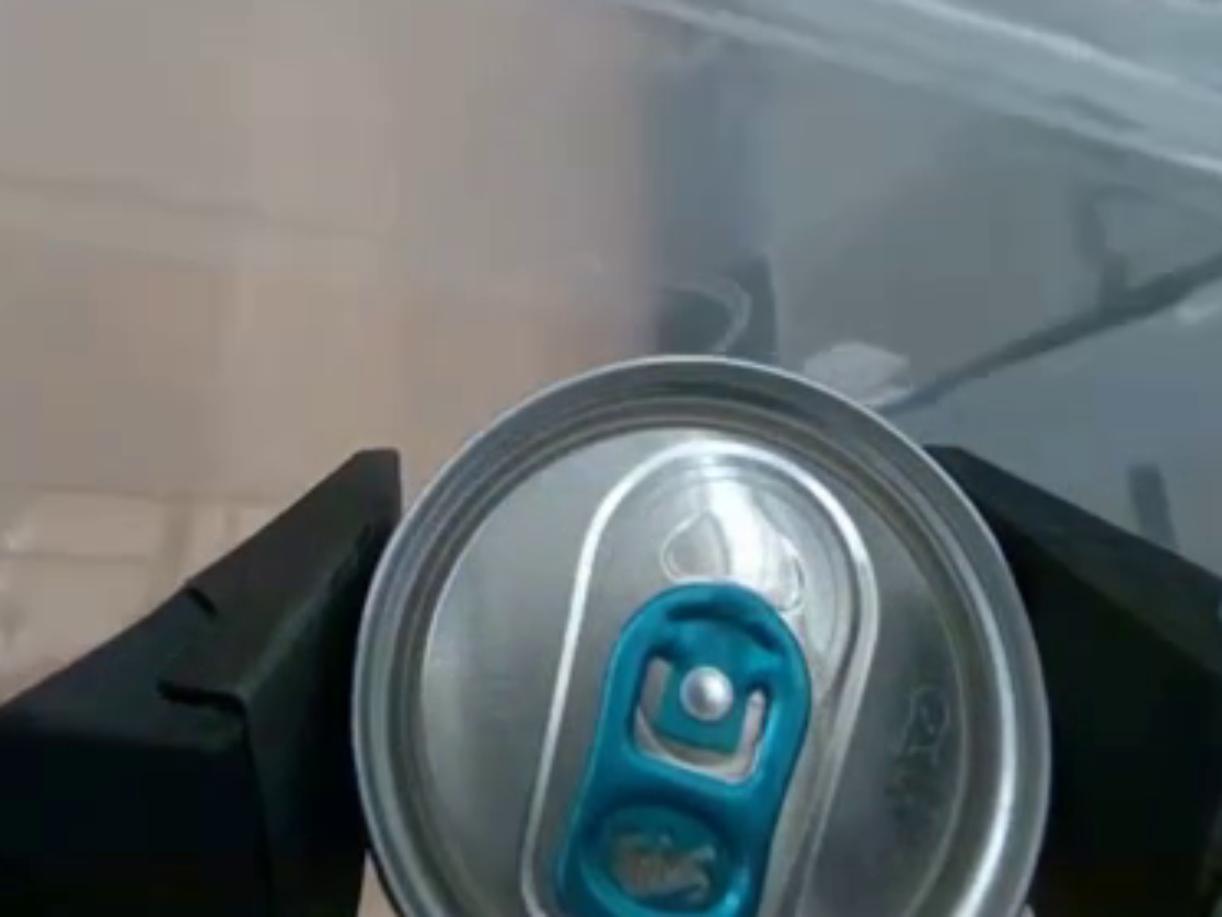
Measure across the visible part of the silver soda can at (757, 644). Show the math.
Actual size ≈ 5.3 cm
Edge pixels: (362, 644), (1029, 644)
Size in pixels = 1029 − 362 = 667 px
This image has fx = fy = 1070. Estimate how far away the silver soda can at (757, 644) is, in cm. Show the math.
Depth = focal length × actual size ÷ size in pixels = 1070 × 5.3 ÷ 667 = 8.5 cm
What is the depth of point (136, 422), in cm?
21.0
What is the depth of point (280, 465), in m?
0.219
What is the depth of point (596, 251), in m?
0.267
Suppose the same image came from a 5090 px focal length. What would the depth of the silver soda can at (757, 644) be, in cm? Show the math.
Depth = focal length × actual size ÷ size in pixels = 5090 × 5.3 ÷ 667 = 40.4 cm
